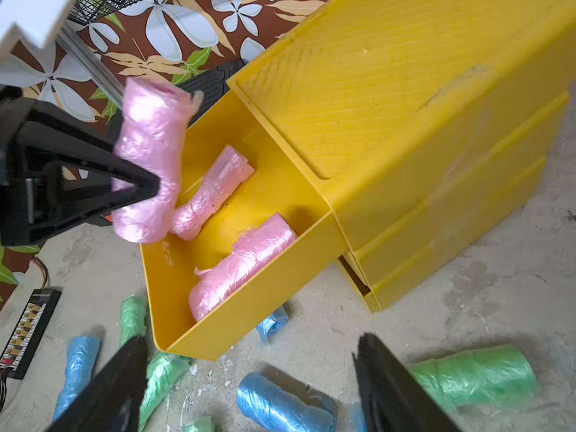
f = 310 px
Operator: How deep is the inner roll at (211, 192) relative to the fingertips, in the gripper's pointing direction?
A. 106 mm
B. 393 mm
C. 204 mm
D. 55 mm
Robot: C.
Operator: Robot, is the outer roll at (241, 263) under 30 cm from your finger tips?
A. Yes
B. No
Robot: A.
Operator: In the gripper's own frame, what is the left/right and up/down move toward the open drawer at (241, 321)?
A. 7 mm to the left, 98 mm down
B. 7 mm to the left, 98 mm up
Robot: A.
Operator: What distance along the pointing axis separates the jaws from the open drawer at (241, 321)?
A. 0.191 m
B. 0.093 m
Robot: B.
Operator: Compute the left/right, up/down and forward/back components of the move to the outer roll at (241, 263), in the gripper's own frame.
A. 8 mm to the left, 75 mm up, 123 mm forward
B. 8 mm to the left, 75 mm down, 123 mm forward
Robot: B.
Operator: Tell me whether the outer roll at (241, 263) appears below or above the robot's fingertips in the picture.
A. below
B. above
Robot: B.
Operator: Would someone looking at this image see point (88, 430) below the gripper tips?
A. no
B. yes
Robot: B.
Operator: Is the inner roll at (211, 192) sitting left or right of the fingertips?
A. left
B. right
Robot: A.
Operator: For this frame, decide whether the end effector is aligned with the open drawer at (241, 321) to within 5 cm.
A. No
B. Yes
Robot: A.
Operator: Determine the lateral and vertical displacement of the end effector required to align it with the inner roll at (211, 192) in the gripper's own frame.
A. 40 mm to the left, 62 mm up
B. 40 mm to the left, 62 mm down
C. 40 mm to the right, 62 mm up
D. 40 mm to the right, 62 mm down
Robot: B.
